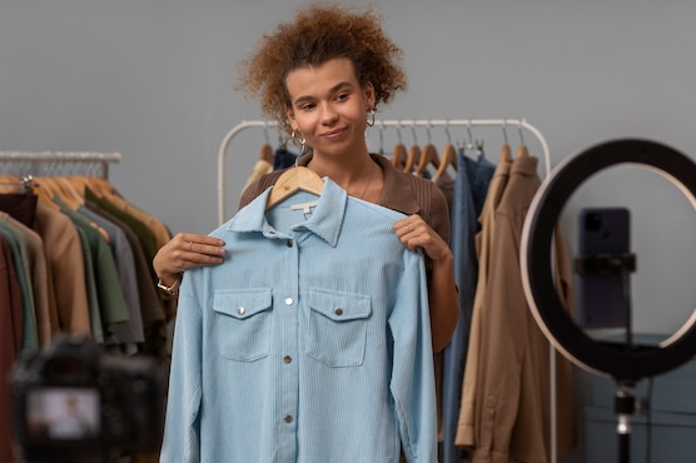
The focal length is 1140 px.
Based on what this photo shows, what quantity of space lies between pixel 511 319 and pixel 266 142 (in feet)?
4.43

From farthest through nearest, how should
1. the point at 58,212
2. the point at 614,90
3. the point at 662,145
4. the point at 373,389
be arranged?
the point at 614,90 → the point at 58,212 → the point at 373,389 → the point at 662,145

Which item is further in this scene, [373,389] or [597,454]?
[597,454]

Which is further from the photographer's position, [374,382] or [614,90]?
[614,90]

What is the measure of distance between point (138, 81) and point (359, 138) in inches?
107

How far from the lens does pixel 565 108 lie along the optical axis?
4240 mm

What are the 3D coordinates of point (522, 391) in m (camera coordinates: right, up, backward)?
(0.57, -0.52, -3.71)

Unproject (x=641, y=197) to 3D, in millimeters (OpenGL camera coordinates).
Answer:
(431, 51, -1681)

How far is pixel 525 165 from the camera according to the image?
3669mm

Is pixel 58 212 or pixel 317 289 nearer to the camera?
pixel 317 289

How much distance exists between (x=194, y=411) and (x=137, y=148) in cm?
272

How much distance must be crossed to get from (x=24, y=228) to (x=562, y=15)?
83.3 inches

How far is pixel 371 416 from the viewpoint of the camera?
1.98m

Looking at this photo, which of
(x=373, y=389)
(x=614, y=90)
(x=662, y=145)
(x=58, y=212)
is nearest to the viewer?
(x=662, y=145)

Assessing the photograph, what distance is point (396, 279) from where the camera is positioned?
2051mm

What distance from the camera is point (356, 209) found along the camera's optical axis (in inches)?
80.6

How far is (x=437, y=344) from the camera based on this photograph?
216 cm

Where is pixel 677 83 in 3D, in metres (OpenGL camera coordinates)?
(1.20, 0.54, -4.15)

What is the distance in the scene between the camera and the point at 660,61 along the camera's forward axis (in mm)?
4167

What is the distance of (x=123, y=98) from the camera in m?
4.60

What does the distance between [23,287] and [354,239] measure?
1.54 metres

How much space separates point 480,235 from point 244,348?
5.98 feet

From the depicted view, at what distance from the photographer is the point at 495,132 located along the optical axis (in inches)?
170
